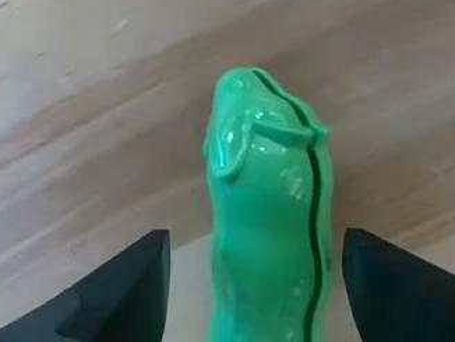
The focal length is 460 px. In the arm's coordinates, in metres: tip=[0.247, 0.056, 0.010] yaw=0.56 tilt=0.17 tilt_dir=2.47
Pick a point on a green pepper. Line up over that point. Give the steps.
Green pepper: at (263, 239)
Where the gripper would land: (261, 247)
Gap right in the picture ≈ 0.001 m
Gap up in the picture ≈ 0.003 m
Picture right, in the arm's axes = (cos(yaw), sin(yaw)) = (cos(0.56), sin(0.56)) = (0.847, 0.531)
Picture up, in the arm's axes = (-sin(yaw), cos(yaw)) = (-0.531, 0.847)
Move = gap right · picture right + gap up · picture up = 0.001 · (0.847, 0.531) + 0.003 · (-0.531, 0.847) = (-0.001, 0.003) m
Goal = tip + move = (0.247, 0.056) + (-0.001, 0.003) = (0.246, 0.059) m
Length of the move = √((-0.001)² + 0.003²) = 0.003 m
Lined up already (within 0.02 m)? 0.003 < 0.02, so yes
